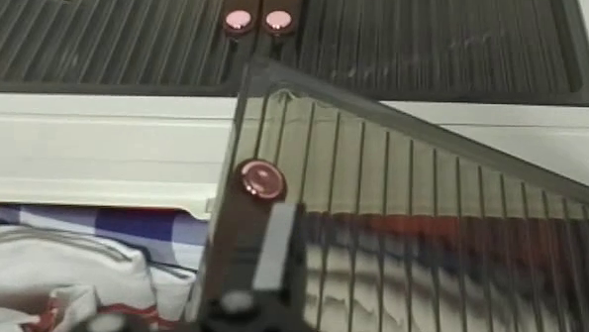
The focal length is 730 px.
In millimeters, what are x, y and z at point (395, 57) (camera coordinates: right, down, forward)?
(61, -65, 428)

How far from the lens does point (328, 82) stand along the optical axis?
41.7 cm

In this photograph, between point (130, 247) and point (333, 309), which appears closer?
point (333, 309)

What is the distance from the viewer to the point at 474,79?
0.41 metres

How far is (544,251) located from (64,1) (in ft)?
1.12

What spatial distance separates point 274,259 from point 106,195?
26.4 centimetres

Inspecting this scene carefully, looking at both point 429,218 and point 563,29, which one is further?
point 563,29

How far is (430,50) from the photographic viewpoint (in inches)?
16.89

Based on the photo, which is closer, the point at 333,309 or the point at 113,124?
the point at 333,309

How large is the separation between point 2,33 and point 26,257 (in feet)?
0.48

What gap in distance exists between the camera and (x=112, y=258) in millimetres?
415

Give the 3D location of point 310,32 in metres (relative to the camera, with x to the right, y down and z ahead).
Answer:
(0.010, -0.083, 0.447)

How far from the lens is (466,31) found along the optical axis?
0.44 meters

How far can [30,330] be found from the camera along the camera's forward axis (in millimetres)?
420

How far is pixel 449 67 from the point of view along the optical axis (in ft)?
1.37

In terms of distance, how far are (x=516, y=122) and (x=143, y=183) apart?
197 millimetres

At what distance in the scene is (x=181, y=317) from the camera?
0.45m

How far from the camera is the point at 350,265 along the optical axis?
348 mm

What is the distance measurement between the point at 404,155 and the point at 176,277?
0.514ft

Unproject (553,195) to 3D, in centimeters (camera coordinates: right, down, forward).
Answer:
(12.9, 1.5, 35.2)

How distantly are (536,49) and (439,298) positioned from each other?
0.567 ft
